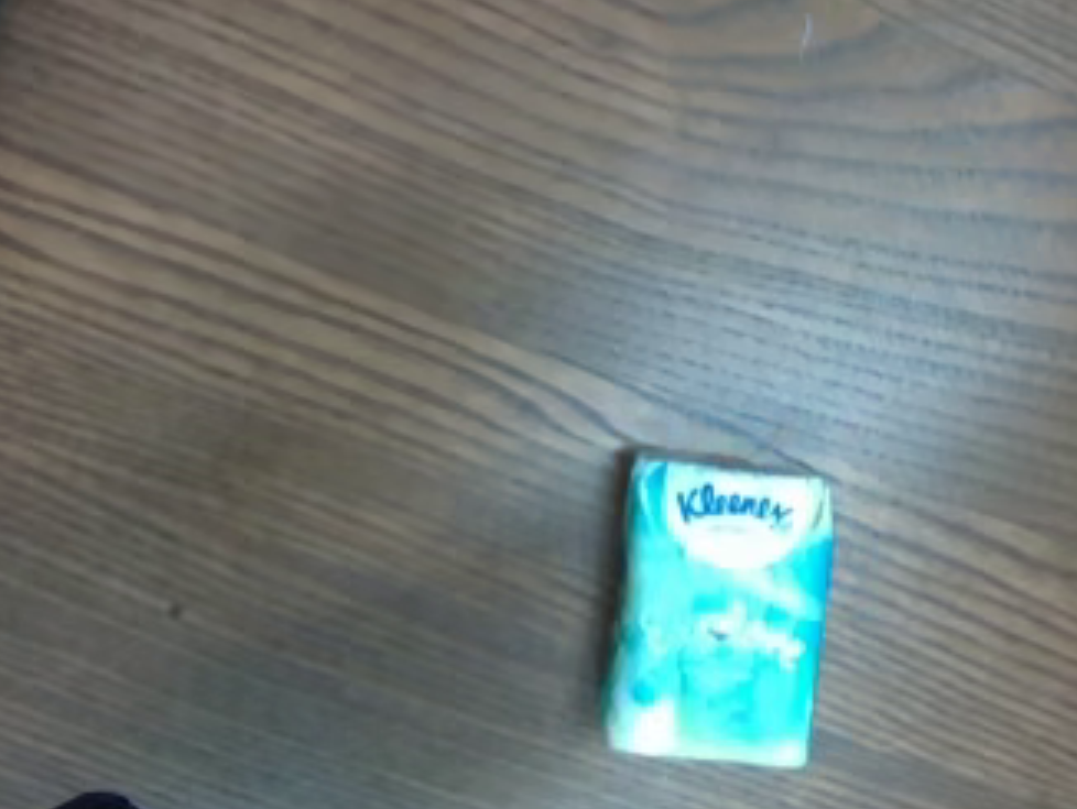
width of the pale green packet at (728, 526)? (in millimeters) Leave out the unit.
=> 50
How big is the pale green packet at (728, 526) along its longest side? (in millimeters) Leave out the unit.
=> 73
Estimate depth: the pale green packet at (728, 526). (in millimeters) Leave out the unit.
=> 268
